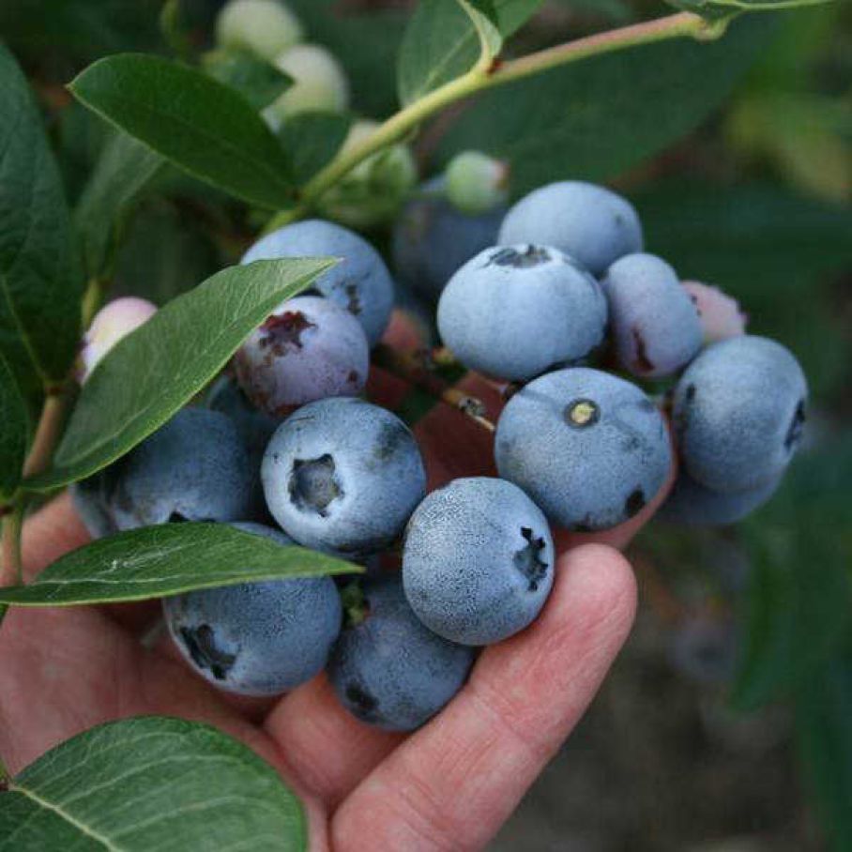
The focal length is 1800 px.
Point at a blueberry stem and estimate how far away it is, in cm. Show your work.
Location: (494, 79)
Opposite edges: (266, 229), (735, 7)
Size in the image = sqrt((735 - 266)^2 + (229 - 7)^2) = 519 px
Real size: about 5.9 cm
Depth = focal length * real size / size in the image = 1800 * 5.9 / 519 = 20.5 cm
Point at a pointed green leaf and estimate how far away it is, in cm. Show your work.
Location: (171, 362)
Opposite edges: (30, 486), (326, 258)
Size in the image = sqrt((326 - 30)^2 + (486 - 258)^2) = 374 px
Real size: about 3.9 cm
Depth = focal length * real size / size in the image = 1800 * 3.9 / 374 = 18.8 cm
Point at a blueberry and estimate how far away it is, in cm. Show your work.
Location: (258, 629)
Opposite edges: (174, 640), (341, 619)
Size in the image = sqrt((341 - 174)^2 + (640 - 619)^2) = 168 px
Real size: about 1.8 cm
Depth = focal length * real size / size in the image = 1800 * 1.8 / 168 = 19.3 cm
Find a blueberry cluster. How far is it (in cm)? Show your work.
Location: (372, 463)
Opposite edges: (164, 603), (733, 305)
Size in the image = sqrt((733 - 164)^2 + (603 - 305)^2) = 642 px
Real size: about 7.1 cm
Depth = focal length * real size / size in the image = 1800 * 7.1 / 642 = 19.9 cm
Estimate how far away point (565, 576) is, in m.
0.200
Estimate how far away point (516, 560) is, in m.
0.188
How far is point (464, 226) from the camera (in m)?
0.241
